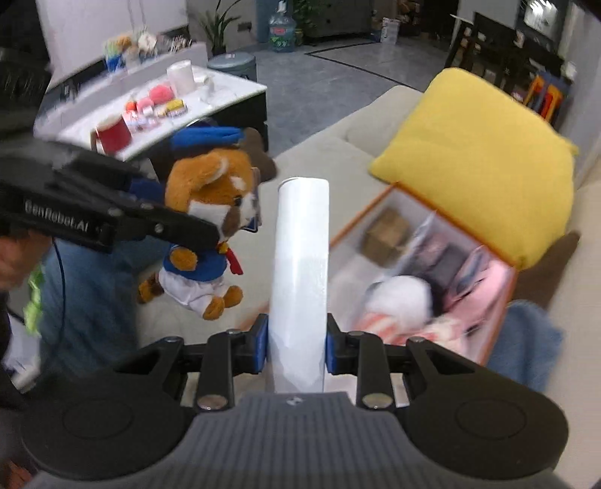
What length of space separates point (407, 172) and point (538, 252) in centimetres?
30.0

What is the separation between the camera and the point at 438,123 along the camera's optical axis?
0.456 meters

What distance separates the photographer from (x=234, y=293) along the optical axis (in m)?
0.237

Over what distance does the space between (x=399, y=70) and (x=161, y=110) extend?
2326mm

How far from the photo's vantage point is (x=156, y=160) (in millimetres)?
723

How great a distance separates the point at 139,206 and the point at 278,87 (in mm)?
1988

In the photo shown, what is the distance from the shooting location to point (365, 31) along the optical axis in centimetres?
276.1

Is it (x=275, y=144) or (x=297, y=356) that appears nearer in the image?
(x=297, y=356)

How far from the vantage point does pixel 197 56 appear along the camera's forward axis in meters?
1.721

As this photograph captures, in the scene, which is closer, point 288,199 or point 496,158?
point 288,199

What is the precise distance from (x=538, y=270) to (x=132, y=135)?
1049 millimetres

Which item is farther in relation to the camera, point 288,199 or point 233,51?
point 233,51

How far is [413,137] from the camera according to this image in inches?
18.80

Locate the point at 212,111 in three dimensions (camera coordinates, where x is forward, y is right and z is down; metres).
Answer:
(0.757, -0.265, -0.440)

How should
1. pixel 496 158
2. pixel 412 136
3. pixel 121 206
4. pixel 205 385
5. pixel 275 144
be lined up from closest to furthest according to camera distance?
pixel 205 385 → pixel 121 206 → pixel 496 158 → pixel 412 136 → pixel 275 144

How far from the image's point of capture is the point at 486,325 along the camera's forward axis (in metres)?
0.270

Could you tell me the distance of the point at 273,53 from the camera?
227.9 cm

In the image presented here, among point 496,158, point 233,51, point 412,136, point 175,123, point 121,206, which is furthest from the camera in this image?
point 233,51

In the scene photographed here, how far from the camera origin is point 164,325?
1.193 ft

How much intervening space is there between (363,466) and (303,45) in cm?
337.5

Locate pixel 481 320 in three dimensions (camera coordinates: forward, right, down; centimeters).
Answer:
(27.9, 21.9, 7.8)

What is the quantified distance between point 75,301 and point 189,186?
0.294 m

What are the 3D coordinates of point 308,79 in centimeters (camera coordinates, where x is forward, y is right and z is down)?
(181.6, 7.7, -131.2)
